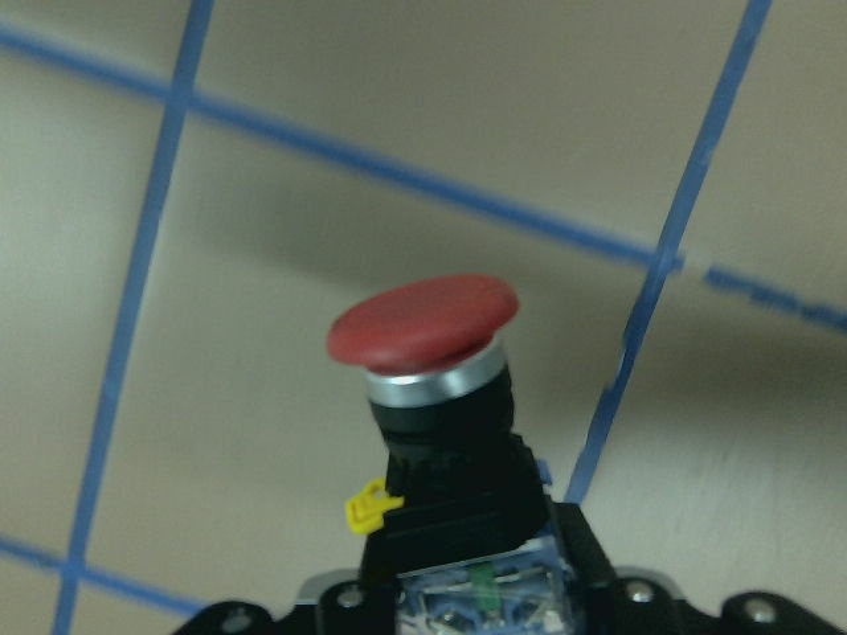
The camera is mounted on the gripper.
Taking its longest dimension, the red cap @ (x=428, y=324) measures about 1.8 inches.
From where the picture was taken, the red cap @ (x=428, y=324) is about 5.3 inches away.
